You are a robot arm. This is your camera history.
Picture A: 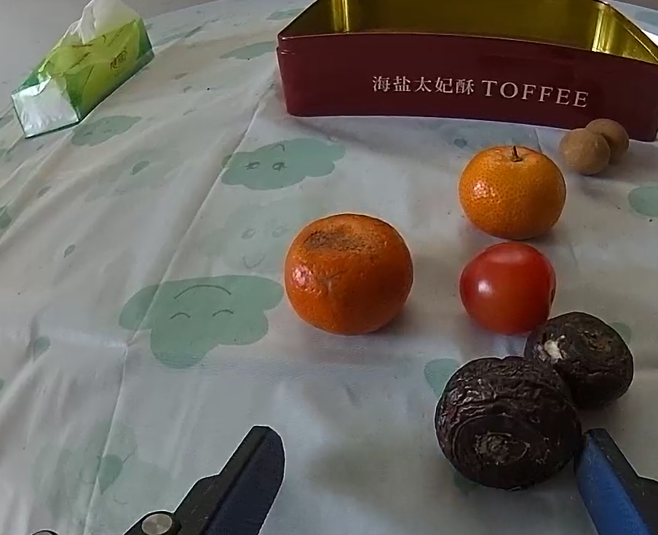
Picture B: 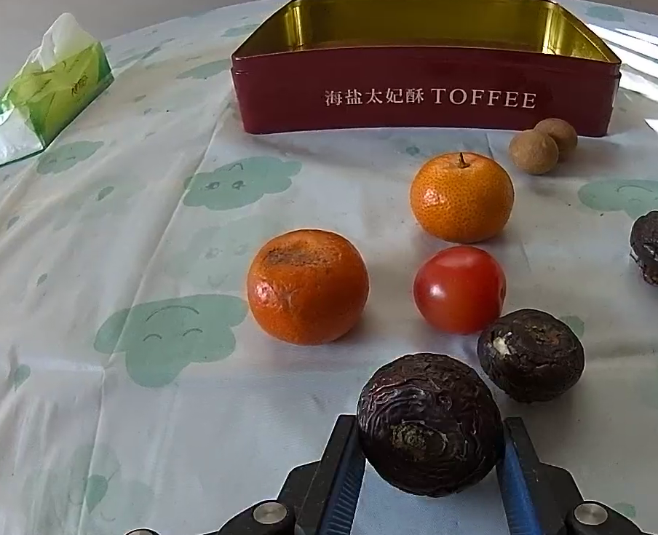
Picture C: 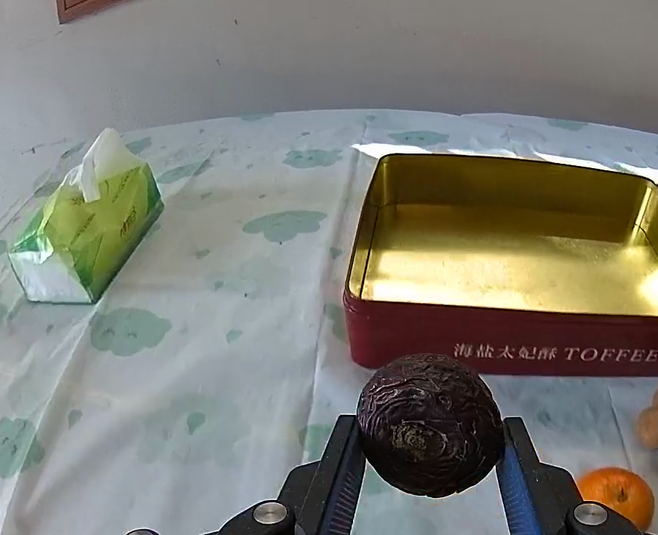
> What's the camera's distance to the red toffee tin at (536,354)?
21.3 centimetres
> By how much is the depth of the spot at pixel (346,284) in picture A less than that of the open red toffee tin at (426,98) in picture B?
10.4 centimetres
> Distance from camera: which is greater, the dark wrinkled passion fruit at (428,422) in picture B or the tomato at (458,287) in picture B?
The tomato
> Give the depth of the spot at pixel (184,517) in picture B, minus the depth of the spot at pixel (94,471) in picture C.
-9.4 centimetres
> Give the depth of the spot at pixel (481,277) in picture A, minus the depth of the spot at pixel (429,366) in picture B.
2.5 centimetres
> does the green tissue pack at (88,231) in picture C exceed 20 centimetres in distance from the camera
Yes
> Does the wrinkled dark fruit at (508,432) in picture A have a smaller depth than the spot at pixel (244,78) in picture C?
Yes
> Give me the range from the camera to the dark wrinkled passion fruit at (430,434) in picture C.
9.8 centimetres
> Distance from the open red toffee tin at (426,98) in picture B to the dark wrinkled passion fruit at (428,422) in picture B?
19.4 centimetres
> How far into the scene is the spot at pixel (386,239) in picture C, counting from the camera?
34.4 centimetres
